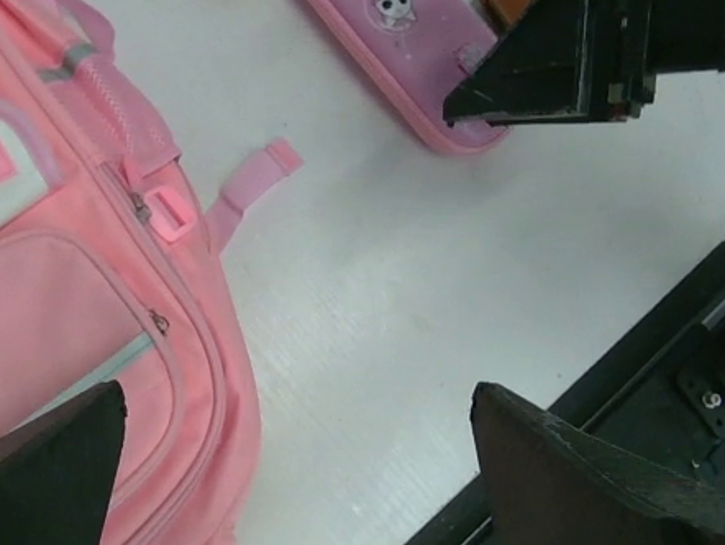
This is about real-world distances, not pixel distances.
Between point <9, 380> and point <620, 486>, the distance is 30 cm.
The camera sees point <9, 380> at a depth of 30 cm.
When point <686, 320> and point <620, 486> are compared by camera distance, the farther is point <686, 320>.
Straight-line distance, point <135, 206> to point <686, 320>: 46 cm.
